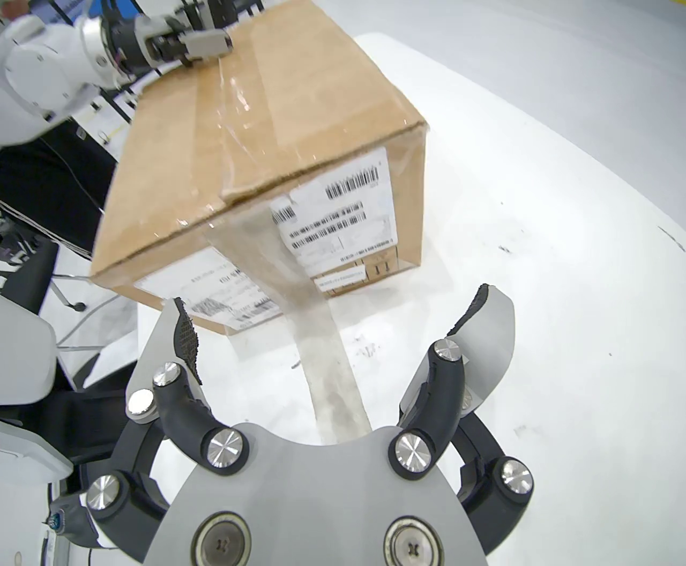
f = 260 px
- Now find how far the box @ <343, 225> is from the surface at <218, 61>. Report lengths in centimetres. Format: JSON
- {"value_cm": 24.4}
- which is deeper the box @ <343, 225> or the surface at <279, 334>
Format: JSON
- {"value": "surface at <279, 334>"}
- How far from the camera would you say the surface at <558, 482> is? Report lengths in centimetres. Format: JSON
- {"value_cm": 16.0}
